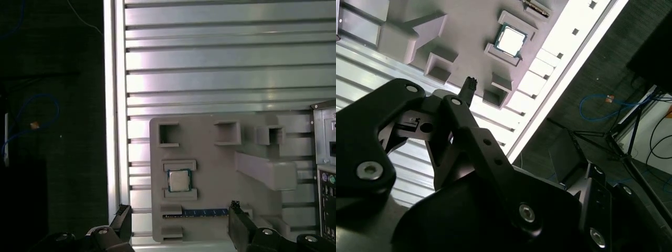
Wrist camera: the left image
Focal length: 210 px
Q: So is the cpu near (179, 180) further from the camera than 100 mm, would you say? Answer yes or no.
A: yes
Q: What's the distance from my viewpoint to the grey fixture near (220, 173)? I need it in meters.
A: 0.349 m or so.
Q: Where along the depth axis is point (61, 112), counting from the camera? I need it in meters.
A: 1.233 m, roughly.
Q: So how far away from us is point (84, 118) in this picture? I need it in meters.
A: Depth: 1.227 m.
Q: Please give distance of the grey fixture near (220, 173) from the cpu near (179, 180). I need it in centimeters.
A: approx 7.1 cm
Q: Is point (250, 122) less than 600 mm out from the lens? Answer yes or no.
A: yes
